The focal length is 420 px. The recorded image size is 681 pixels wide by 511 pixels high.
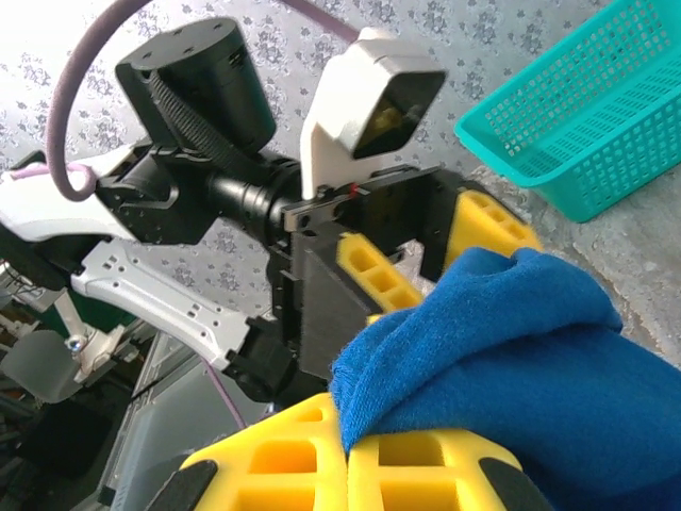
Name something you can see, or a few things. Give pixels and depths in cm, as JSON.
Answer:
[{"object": "t-shirt", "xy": [512, 350], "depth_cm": 8.6}]

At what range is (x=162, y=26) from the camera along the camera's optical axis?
605 millimetres

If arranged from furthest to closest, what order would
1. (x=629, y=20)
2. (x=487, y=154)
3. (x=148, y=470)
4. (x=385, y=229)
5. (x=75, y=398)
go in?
(x=75, y=398) > (x=148, y=470) > (x=629, y=20) > (x=487, y=154) > (x=385, y=229)

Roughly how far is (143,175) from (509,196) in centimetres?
49.7

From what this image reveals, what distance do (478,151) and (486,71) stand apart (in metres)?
0.255

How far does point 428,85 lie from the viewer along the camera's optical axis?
0.564ft

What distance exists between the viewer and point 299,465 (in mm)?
72

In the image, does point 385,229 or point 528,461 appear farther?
point 385,229

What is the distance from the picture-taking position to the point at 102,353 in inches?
50.54

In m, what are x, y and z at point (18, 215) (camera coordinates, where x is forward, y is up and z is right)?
(0.371, 0.037, -0.292)

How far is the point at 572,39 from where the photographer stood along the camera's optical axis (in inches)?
22.37

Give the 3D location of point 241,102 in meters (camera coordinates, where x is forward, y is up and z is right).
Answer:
(0.209, 0.077, -0.051)

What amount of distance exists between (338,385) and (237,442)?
20 millimetres

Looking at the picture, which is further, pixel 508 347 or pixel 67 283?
pixel 67 283

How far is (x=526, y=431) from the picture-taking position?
7.6 centimetres

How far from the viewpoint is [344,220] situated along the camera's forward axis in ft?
0.663

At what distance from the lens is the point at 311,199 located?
19.9cm

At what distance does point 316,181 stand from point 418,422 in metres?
0.145
